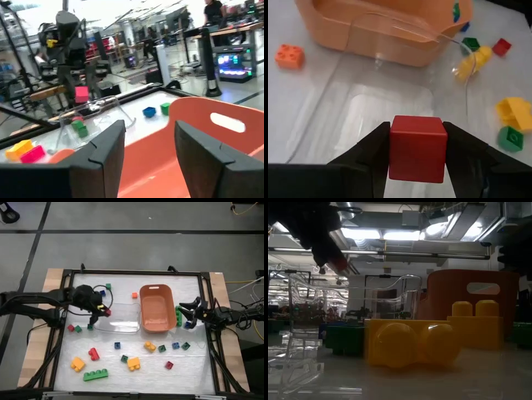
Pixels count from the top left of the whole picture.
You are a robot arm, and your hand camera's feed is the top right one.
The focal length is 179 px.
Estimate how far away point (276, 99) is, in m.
0.257
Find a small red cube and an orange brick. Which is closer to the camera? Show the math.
Small red cube: at (417, 147), depth ~ 9.2 cm
Orange brick: at (289, 55), depth ~ 27.1 cm
Compare the depths: 9.2 < 27.1
Answer: small red cube
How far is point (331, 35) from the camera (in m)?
0.282
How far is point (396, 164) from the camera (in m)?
0.095
